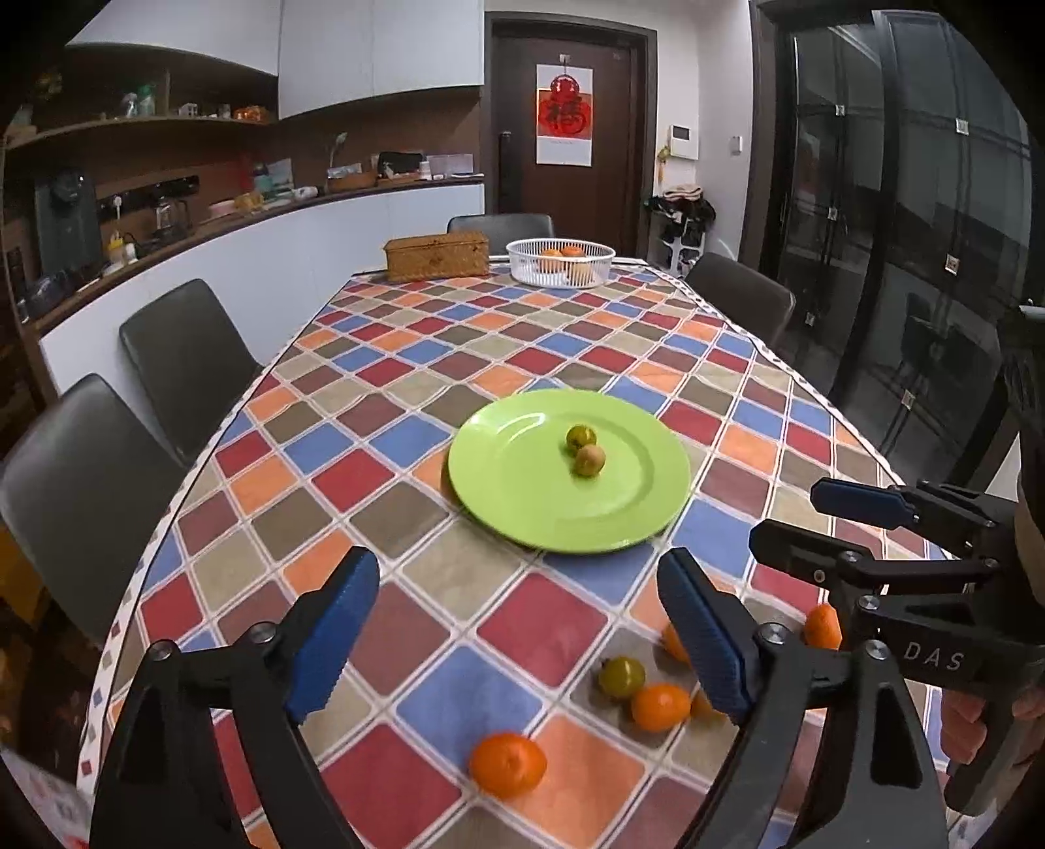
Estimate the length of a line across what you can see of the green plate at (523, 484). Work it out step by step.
Physical size ≈ 22.0 cm
Opposite edges: (446, 471), (691, 471)
Size in pixels = 691 - 446 = 245 px
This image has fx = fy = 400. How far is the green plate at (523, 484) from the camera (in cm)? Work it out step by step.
Depth = focal length * physical size / size in pixels = 400 * 22.0 / 245 = 35.9 cm
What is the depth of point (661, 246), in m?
2.032
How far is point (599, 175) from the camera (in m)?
2.003
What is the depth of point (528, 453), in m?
0.385
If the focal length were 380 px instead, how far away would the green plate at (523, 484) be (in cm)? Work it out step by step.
Depth = focal length * physical size / size in pixels = 380 * 22.0 / 245 = 34.1 cm
